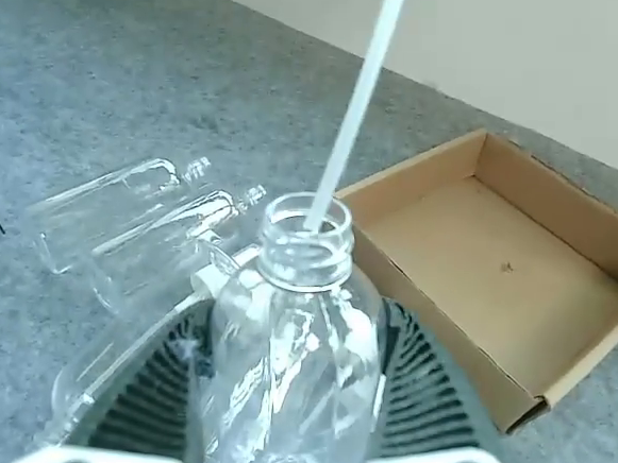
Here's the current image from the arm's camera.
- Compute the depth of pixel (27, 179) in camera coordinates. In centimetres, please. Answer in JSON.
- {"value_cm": 31.6}
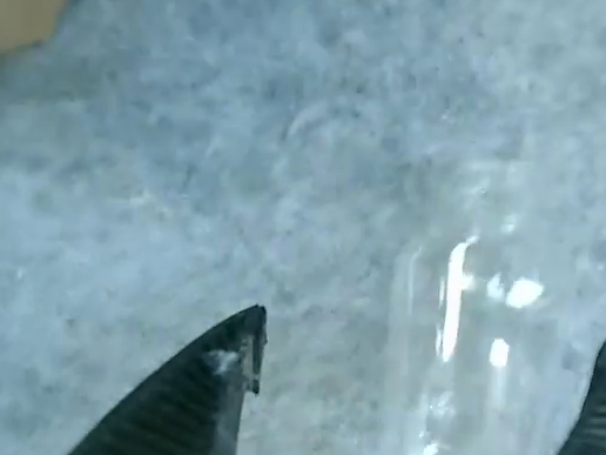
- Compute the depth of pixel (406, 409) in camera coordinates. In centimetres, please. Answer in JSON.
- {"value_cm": 16.7}
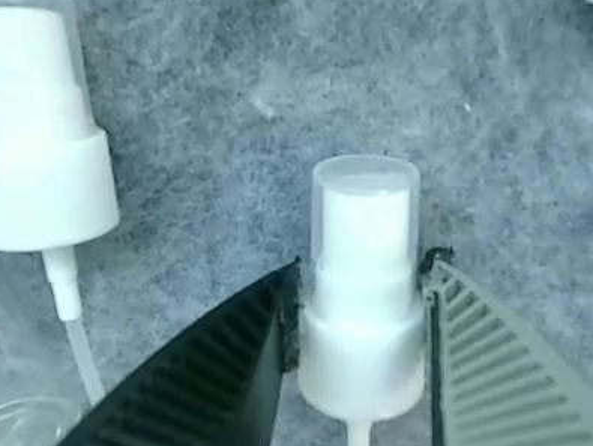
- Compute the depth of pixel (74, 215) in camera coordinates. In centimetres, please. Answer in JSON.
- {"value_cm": 11.3}
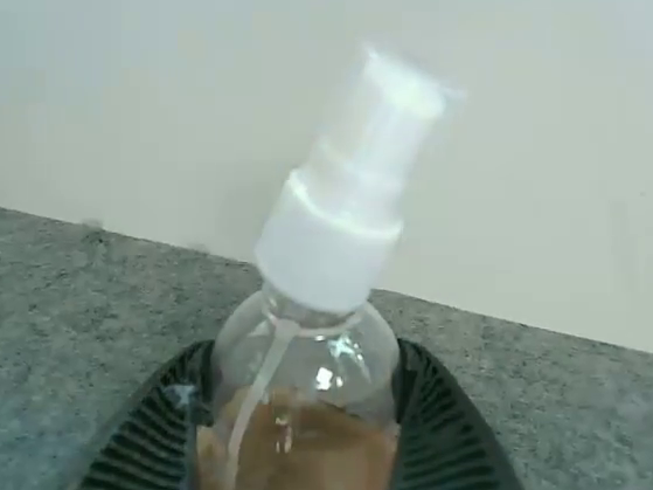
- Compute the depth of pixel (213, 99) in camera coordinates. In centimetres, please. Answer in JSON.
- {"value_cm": 23.8}
